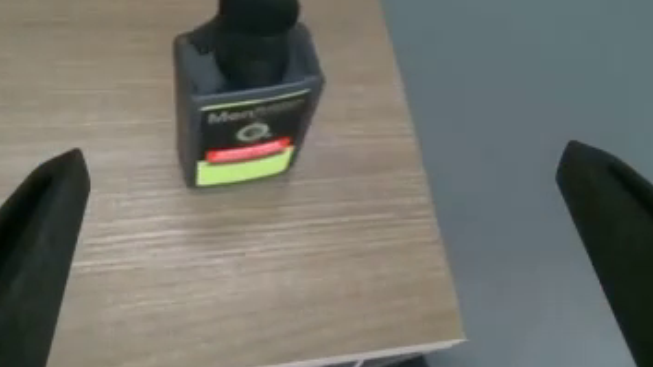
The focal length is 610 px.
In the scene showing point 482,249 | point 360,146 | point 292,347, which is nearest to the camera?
point 292,347

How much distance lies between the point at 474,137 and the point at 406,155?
3.000 feet

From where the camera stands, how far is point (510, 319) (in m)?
1.138

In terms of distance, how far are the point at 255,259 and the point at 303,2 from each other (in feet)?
0.607

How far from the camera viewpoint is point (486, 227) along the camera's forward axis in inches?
47.59

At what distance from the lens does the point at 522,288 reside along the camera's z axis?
1.170 meters

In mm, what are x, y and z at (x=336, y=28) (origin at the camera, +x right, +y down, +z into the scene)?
(6, -104, 409)

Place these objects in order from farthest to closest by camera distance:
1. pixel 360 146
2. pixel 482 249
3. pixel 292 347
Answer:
pixel 482 249 > pixel 360 146 > pixel 292 347

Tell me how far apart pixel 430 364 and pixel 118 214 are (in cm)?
85.6

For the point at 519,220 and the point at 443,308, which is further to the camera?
the point at 519,220

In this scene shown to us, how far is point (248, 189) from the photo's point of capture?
348 mm

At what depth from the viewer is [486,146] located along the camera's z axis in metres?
1.255

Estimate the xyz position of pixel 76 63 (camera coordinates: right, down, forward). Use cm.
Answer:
(-15.4, -7.4, 35.9)

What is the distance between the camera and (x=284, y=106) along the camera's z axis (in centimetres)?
27.3

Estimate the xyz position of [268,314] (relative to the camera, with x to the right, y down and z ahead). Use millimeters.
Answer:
(-32, 70, 320)

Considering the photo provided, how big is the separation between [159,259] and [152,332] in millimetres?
40

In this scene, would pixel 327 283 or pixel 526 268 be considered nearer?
pixel 327 283

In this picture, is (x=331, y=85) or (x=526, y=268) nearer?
(x=331, y=85)

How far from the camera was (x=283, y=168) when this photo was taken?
0.338 meters

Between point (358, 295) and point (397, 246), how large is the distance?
3.9cm

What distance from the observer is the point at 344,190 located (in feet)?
1.182

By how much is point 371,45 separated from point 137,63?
0.507ft

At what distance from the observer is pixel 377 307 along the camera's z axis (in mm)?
334
